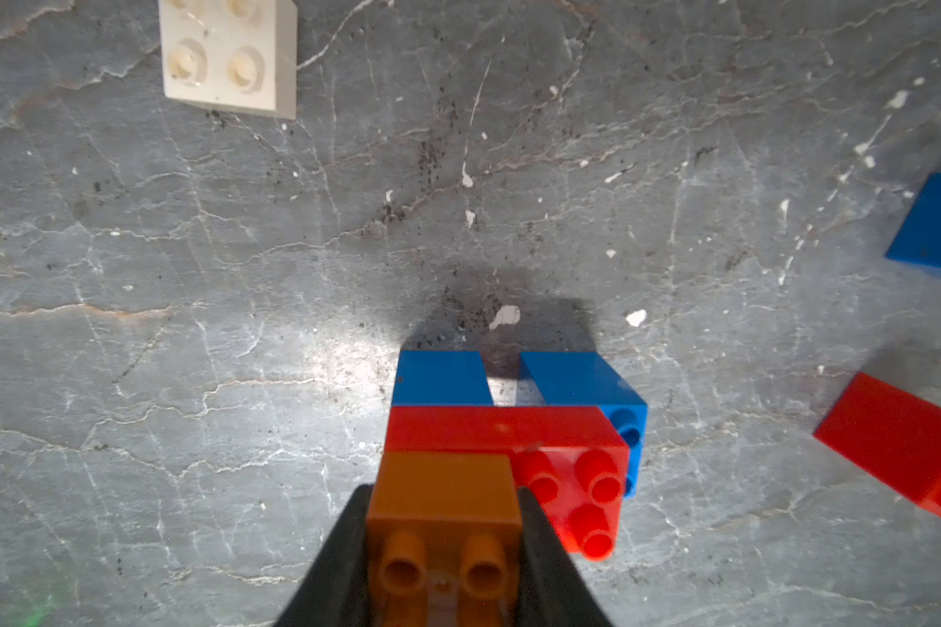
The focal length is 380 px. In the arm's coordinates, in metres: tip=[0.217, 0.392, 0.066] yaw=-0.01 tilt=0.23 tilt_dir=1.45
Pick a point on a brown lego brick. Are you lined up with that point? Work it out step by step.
Brown lego brick: at (444, 476)
Spot straight below the gripper: (448, 505)
Error right in the image ≈ -0.001 m
Error up in the image ≈ 0.011 m
Image right, in the arm's axes = (cos(yaw), sin(yaw)) = (cos(-0.01), sin(-0.01)) = (1.000, -0.010)
Image up, in the arm's axes = (-sin(yaw), cos(yaw)) = (0.010, 1.000)
Move = error right * image right + error up * image up = -0.001 * (1.000, -0.010) + 0.011 * (0.010, 1.000) = (-0.001, 0.011) m
Goal = tip + move = (0.217, 0.392) + (-0.001, 0.011) = (0.216, 0.403) m
Distance to move = sqrt((-0.001)^2 + 0.011^2) = 0.011 m
Lined up (within 0.02 m)? 0.011 < 0.02, so yes
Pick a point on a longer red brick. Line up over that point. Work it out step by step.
Longer red brick: at (510, 433)
Spot straight below the gripper: (448, 505)
Error right in the image ≈ 0.017 m
Error up in the image ≈ 0.009 m
Image right, in the arm's axes = (cos(yaw), sin(yaw)) = (cos(-0.01), sin(-0.01)) = (1.000, -0.010)
Image up, in the arm's axes = (-sin(yaw), cos(yaw)) = (0.010, 1.000)
Move = error right * image right + error up * image up = 0.017 * (1.000, -0.010) + 0.009 * (0.010, 1.000) = (0.017, 0.009) m
Goal = tip + move = (0.217, 0.392) + (0.017, 0.009) = (0.234, 0.401) m
Distance to move = sqrt(0.017^2 + 0.009^2) = 0.019 m
Already lined up (within 0.02 m)? 0.019 < 0.02, so yes
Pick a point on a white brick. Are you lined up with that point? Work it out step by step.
White brick: at (225, 34)
Spot straight below the gripper: (448, 505)
Error right in the image ≈ -0.062 m
Error up in the image ≈ 0.109 m
Image right, in the arm's axes = (cos(yaw), sin(yaw)) = (cos(-0.01), sin(-0.01)) = (1.000, -0.010)
Image up, in the arm's axes = (-sin(yaw), cos(yaw)) = (0.010, 1.000)
Move = error right * image right + error up * image up = -0.062 * (1.000, -0.010) + 0.109 * (0.010, 1.000) = (-0.061, 0.110) m
Goal = tip + move = (0.217, 0.392) + (-0.061, 0.110) = (0.156, 0.502) m
Distance to move = sqrt((-0.061)^2 + 0.110^2) = 0.126 m
Lined up (within 0.02 m)? 0.126 >= 0.02, so no
